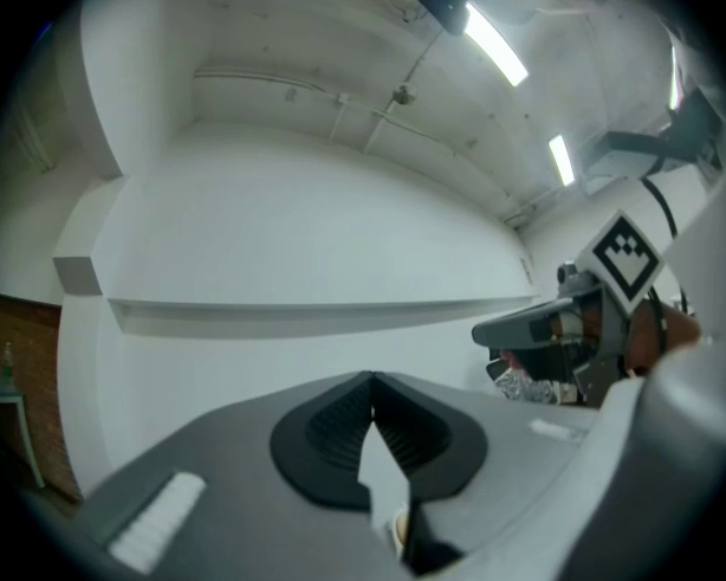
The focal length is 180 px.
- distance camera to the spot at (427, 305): 130.9 cm
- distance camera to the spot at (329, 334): 94.0 cm
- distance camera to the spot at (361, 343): 100.0 cm
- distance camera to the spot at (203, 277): 62.9 cm
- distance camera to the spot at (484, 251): 183.2 cm
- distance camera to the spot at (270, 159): 97.5 cm
